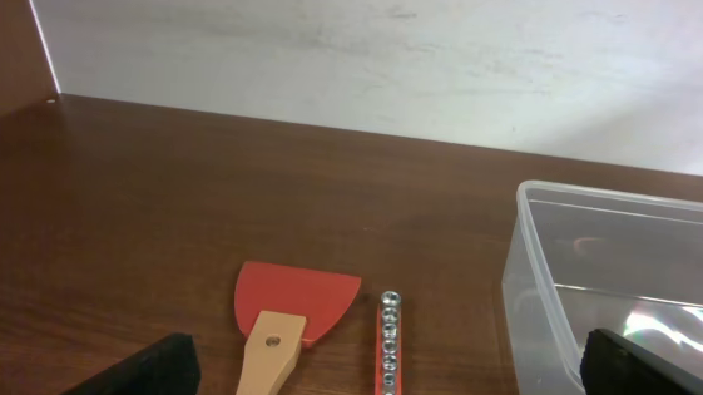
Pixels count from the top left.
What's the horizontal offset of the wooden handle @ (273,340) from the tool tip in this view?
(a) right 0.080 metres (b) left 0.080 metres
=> b
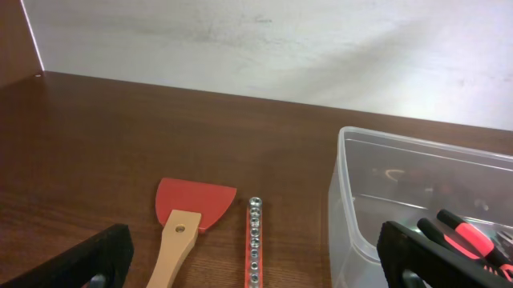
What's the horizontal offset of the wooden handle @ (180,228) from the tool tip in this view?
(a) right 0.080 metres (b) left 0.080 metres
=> b
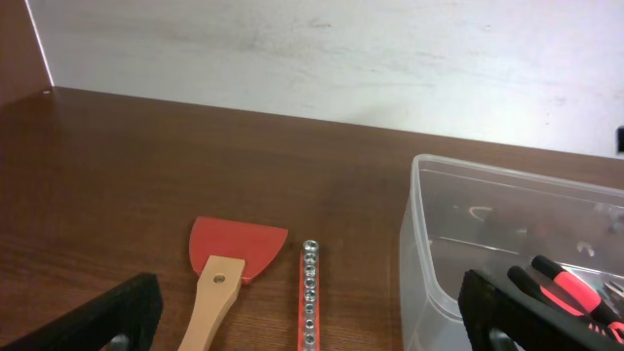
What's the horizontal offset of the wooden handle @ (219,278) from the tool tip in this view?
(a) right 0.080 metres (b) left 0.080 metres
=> b
